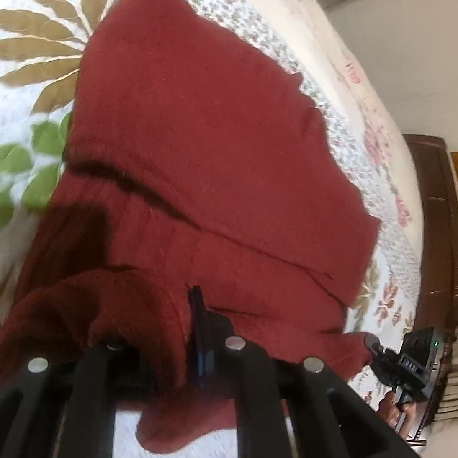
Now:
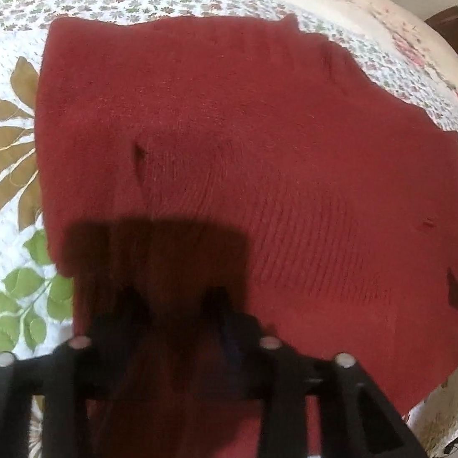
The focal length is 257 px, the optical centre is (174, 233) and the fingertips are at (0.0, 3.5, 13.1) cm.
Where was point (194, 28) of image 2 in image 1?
[234, 45]
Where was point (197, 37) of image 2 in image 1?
[233, 53]
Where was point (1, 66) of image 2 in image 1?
out of view
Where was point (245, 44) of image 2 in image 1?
[260, 76]
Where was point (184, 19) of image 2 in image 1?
[229, 33]
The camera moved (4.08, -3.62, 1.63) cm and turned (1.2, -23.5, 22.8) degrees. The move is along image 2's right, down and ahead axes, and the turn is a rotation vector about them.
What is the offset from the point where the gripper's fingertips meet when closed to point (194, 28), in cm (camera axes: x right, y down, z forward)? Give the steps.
Match in image 1: (234, 45)
Lens distortion: too large to triangulate
Depth ≈ 15.6 cm
Right of the camera ≈ 1.6 cm
Down from the camera ≈ -16.3 cm
Offset = (right, down, depth) − fingertips = (1.6, -16.3, 15.6) − (0.0, 3.5, 13.1) = (1.6, -19.8, 2.5) cm
Between the fingers? no
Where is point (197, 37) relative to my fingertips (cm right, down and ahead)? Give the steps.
Match in image 1: (233, 53)
Lens distortion: too large to triangulate
Depth ≈ 15.3 cm
Right of the camera ≈ 1.8 cm
Down from the camera ≈ -14.8 cm
Offset = (right, down, depth) − fingertips = (1.8, -14.8, 15.3) − (0.0, 3.5, 13.1) = (1.8, -18.3, 2.2) cm
Between the fingers? no
